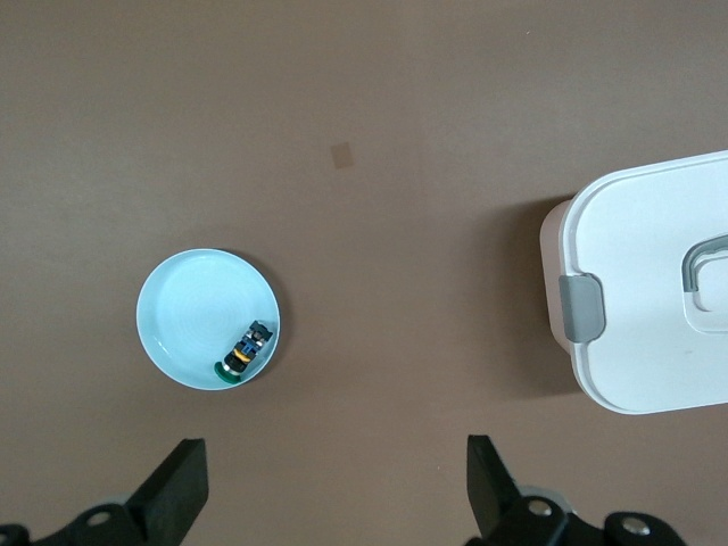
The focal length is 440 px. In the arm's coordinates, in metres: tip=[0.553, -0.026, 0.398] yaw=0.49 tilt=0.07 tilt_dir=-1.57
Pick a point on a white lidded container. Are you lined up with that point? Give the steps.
White lidded container: pixel (637, 263)
Where the gripper would land: (369, 279)
Gap right in the image ≈ 0.250 m
Gap up in the image ≈ 0.035 m
Image right, in the arm's axes = (cos(yaw), sin(yaw)) = (cos(0.49), sin(0.49)) = (0.882, 0.471)
Image up, in the arm's axes = (-sin(yaw), cos(yaw)) = (-0.471, 0.882)
Move = gap right × image right + gap up × image up = 0.250 × (0.882, 0.471) + 0.035 × (-0.471, 0.882) = (0.204, 0.149) m
Target = tip + move = (0.553, -0.026) + (0.204, 0.149) = (0.757, 0.123) m
Length of the move = √(0.204² + 0.149²) = 0.253 m
Lined up (within 0.02 m)? 0.253 ≥ 0.02, so no
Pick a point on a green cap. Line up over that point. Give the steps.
Green cap: pixel (243, 354)
Where the gripper would land: (369, 279)
Gap right in the image ≈ -0.156 m
Gap up in the image ≈ -0.084 m
Image right, in the arm's axes = (cos(yaw), sin(yaw)) = (cos(0.49), sin(0.49)) = (0.882, 0.471)
Image up, in the arm's axes = (-sin(yaw), cos(yaw)) = (-0.471, 0.882)
Move = gap right × image right + gap up × image up = -0.156 × (0.882, 0.471) + (-0.084) × (-0.471, 0.882) = (-0.098, -0.148) m
Target = tip + move = (0.553, -0.026) + (-0.098, -0.148) = (0.455, -0.174) m
Length of the move = √((-0.098)² + (-0.148)²) = 0.178 m
Lined up to begin with (within 0.02 m)? 0.178 ≥ 0.02, so no
